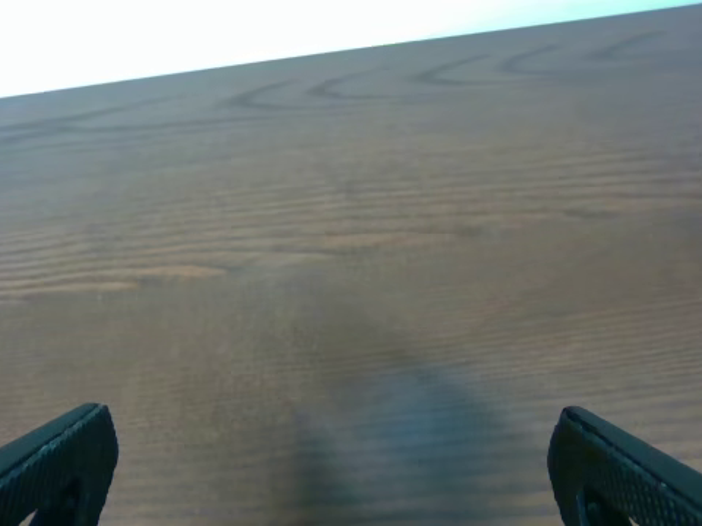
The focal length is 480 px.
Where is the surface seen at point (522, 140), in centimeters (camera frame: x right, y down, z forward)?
(14.5, -10.4, 40.9)

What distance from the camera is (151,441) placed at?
233mm

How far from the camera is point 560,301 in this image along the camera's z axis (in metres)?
0.29

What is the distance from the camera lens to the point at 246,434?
23.4 centimetres

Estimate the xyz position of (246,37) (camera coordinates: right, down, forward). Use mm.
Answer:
(-123, -264, 548)

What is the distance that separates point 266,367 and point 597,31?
56.1cm

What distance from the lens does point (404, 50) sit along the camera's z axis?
55.9cm

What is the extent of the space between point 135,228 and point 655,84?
495 millimetres

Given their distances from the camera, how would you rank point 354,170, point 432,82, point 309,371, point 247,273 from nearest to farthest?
point 309,371
point 247,273
point 354,170
point 432,82

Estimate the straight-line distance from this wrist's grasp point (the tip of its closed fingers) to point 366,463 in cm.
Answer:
14.1

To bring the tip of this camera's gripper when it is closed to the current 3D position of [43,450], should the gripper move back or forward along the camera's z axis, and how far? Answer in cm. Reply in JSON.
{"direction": "back", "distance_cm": 2.4}

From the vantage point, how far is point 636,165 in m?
0.38

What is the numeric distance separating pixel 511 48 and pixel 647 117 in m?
0.18

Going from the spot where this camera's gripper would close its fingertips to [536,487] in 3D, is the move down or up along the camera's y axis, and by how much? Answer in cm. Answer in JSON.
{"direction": "down", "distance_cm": 6.6}

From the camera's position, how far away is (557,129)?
1.376ft

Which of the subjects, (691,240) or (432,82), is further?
(432,82)

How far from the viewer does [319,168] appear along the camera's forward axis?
394 millimetres

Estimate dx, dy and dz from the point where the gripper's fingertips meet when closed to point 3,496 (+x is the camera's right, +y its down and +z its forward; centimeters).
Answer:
(-4.3, -0.2, -3.2)

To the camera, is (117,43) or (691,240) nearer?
(691,240)

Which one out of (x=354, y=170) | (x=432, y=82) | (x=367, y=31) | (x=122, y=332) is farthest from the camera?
(x=367, y=31)

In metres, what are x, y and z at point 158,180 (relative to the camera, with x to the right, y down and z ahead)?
(-0.164, -0.070, 0.395)

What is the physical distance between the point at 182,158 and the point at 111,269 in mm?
139

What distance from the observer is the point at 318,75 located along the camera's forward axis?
524 mm

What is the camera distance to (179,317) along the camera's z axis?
0.948 ft

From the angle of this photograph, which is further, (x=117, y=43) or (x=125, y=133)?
(x=117, y=43)

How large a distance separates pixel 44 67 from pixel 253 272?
430 millimetres

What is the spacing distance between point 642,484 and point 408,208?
0.29m
